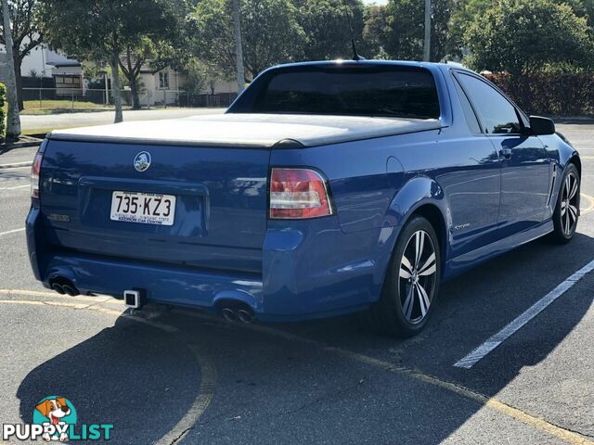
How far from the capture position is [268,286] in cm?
367

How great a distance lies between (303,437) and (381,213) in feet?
4.55

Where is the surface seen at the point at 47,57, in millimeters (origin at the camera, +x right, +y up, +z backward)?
(-26406, 17456, -76875)

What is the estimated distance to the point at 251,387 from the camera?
3.83 m

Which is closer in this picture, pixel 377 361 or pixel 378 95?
pixel 377 361

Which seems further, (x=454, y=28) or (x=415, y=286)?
(x=454, y=28)

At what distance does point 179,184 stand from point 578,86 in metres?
33.2

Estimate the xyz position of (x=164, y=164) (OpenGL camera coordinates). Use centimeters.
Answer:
(-71, 31, -391)

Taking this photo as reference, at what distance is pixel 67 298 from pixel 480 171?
10.6 feet

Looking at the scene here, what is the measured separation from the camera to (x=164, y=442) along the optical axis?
127 inches

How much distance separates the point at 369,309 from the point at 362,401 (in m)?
0.81

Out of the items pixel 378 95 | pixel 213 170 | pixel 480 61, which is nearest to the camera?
pixel 213 170

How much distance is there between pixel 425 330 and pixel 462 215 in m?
0.84

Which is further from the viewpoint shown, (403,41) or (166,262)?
(403,41)

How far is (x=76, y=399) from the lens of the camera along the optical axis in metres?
3.69

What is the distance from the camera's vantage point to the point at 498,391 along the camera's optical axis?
3.77 meters

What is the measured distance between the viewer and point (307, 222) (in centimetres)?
367

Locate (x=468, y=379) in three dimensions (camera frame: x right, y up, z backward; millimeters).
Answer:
(925, -850, -3920)

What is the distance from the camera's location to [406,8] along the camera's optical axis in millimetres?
62031

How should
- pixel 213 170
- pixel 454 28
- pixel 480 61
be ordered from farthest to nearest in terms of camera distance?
pixel 454 28 → pixel 480 61 → pixel 213 170

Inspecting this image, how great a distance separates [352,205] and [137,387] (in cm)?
149

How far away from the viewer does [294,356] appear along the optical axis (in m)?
4.29

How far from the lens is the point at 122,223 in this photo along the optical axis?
406cm
